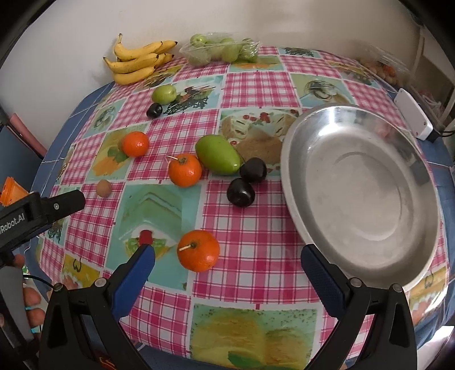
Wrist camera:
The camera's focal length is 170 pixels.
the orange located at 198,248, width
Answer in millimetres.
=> 36
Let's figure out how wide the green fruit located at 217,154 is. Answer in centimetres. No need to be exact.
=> 3
